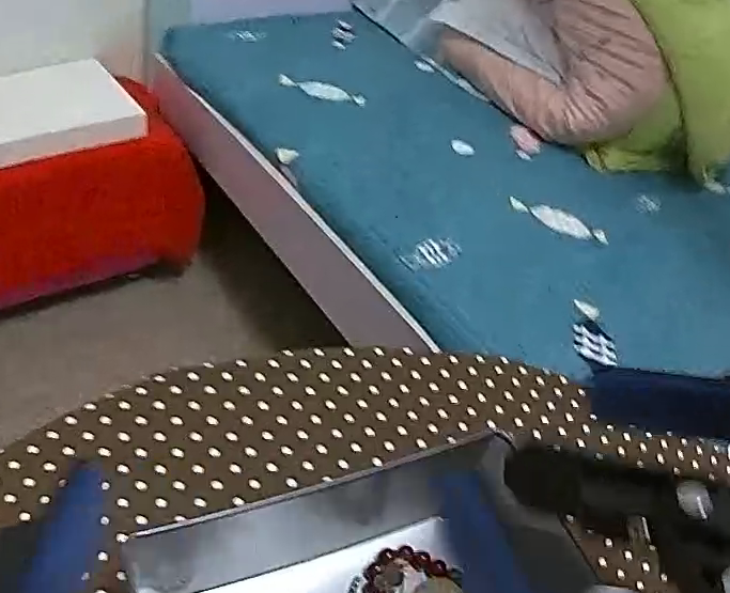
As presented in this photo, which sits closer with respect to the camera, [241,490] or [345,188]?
[241,490]

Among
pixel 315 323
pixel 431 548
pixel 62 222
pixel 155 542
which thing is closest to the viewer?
pixel 155 542

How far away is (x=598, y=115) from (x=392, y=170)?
0.45m

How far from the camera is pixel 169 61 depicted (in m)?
1.26

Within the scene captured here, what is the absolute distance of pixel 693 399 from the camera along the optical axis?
0.554 feet

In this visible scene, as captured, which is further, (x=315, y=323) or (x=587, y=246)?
(x=315, y=323)

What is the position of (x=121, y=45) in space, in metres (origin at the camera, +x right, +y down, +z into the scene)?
(-0.518, -0.554, 1.288)

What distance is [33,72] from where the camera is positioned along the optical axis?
3.860 feet

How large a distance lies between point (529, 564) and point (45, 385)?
1171 millimetres

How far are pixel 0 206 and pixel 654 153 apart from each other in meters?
1.26

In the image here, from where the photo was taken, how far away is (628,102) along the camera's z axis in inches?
45.22

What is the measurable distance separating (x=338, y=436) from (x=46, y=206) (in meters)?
0.94

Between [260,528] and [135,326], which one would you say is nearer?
[260,528]

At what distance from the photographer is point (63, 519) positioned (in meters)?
0.10

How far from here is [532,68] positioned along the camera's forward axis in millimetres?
1266

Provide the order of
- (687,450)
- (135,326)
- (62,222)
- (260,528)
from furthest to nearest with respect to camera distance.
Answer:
(135,326) → (62,222) → (687,450) → (260,528)

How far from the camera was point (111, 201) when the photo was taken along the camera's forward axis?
112.9cm

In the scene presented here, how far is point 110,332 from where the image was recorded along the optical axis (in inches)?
47.95

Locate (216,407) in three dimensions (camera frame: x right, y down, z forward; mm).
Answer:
(-69, 52, 299)

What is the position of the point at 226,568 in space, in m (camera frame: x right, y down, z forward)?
(-0.048, 0.099, 0.219)

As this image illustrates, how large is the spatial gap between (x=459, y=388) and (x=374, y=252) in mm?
567

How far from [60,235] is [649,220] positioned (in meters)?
1.08

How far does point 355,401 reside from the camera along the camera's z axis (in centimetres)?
32.2
